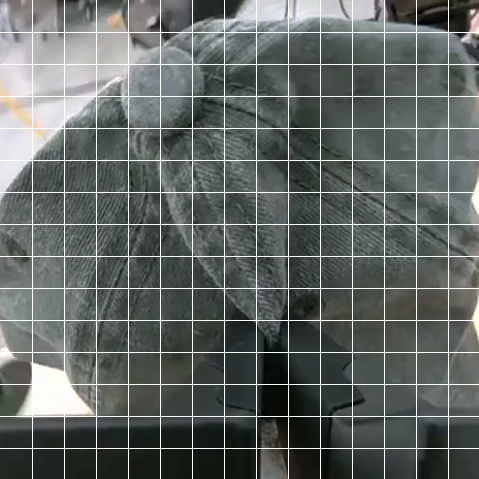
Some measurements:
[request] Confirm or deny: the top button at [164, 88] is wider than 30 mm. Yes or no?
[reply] No
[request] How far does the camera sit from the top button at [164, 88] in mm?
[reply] About 89 mm
